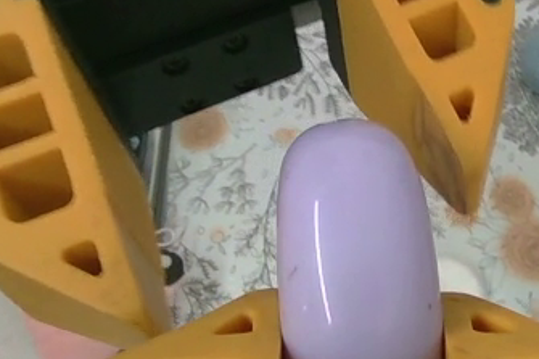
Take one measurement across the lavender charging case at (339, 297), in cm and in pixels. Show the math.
Physical size ≈ 2.0 cm
Edge pixels: (278, 301), (440, 291)
Apparent size = √((440 − 278)² + (301 − 291)²) = 162 px
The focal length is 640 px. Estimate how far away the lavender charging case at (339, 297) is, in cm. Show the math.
Distance = focal length × physical size / apparent size = 640 × 2.0 / 162 = 7.9 cm
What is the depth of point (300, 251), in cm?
7.6
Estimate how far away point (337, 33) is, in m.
0.149
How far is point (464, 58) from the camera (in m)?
0.114
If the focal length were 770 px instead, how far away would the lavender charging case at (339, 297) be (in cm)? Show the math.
Distance = focal length × physical size / apparent size = 770 × 2.0 / 162 = 9.5 cm
